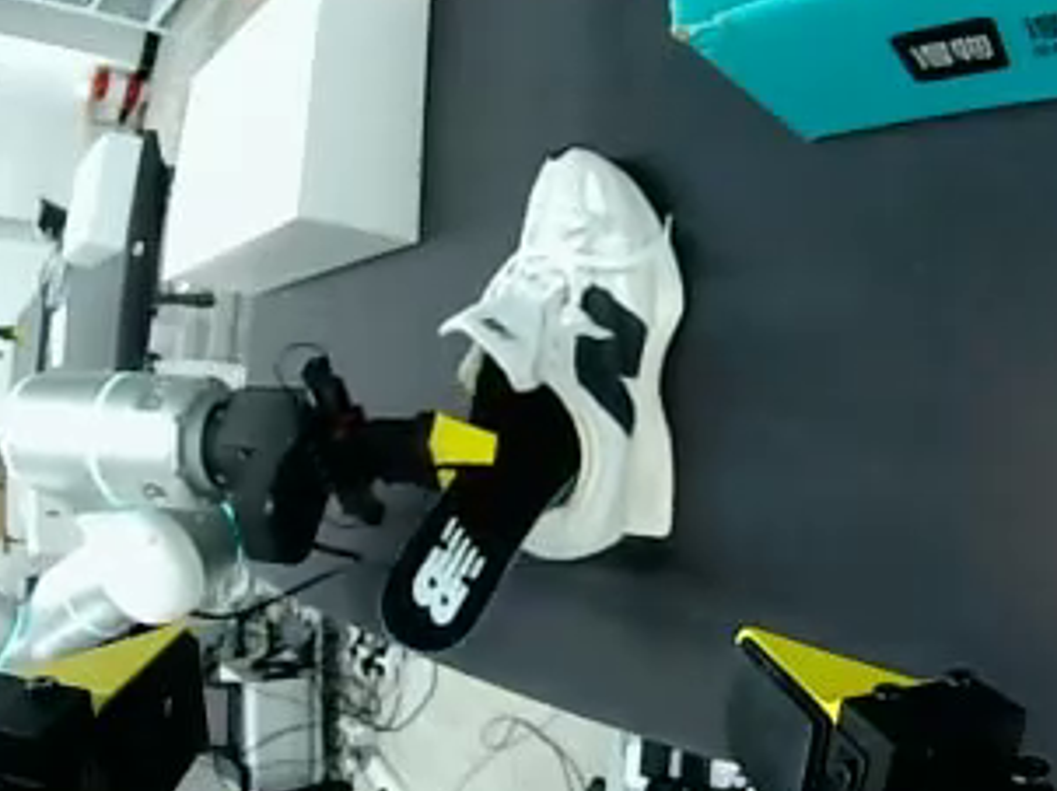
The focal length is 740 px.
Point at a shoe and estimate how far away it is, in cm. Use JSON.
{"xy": [579, 316], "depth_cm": 46.4}
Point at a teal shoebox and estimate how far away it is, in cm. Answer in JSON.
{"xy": [992, 1], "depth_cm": 23.6}
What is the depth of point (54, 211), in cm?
295.2
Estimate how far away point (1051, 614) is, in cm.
29.1
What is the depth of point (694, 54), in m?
0.50
